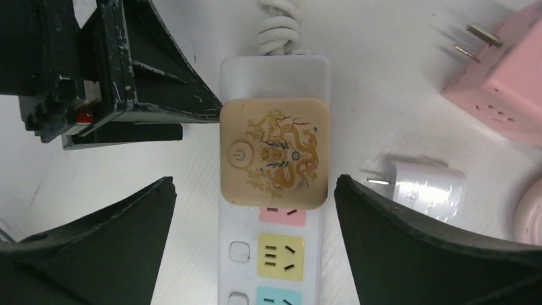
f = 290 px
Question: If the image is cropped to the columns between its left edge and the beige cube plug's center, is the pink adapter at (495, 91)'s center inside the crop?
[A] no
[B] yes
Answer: [A]

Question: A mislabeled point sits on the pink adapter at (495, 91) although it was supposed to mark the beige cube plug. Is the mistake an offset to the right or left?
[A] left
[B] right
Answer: [B]

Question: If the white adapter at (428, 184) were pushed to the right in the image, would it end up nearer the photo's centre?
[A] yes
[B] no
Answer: [B]

